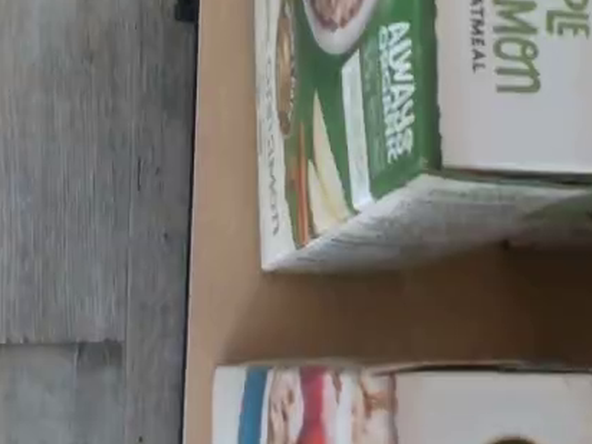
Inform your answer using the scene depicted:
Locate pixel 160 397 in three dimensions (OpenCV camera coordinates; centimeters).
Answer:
(-6.7, 8.6, 42.5)

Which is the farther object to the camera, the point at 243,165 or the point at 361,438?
the point at 243,165

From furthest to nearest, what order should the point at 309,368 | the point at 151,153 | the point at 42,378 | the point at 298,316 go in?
the point at 151,153
the point at 42,378
the point at 298,316
the point at 309,368

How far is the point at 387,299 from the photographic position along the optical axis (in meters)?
0.369

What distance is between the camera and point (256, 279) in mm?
364

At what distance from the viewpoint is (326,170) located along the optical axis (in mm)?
240

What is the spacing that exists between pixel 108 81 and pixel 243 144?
0.115 m

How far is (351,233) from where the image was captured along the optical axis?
242 millimetres

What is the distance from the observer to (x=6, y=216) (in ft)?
1.410

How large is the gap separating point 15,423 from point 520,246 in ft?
0.816

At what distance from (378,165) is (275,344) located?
180mm

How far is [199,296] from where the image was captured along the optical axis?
36.0 centimetres

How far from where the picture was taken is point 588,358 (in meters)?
0.378

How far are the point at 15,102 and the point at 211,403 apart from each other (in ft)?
0.636

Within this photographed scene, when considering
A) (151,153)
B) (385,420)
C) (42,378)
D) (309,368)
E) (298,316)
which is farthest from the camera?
(151,153)

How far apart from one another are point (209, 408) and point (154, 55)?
19.9 centimetres

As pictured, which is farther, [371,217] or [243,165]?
[243,165]

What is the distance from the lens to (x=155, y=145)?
0.448m

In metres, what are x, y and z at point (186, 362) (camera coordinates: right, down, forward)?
(-0.045, 0.058, 0.358)

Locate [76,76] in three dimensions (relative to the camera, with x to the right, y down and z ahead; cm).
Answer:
(-11.3, -7.5, 44.8)

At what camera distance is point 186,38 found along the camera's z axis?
0.461 metres

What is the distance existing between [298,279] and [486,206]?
0.173 meters
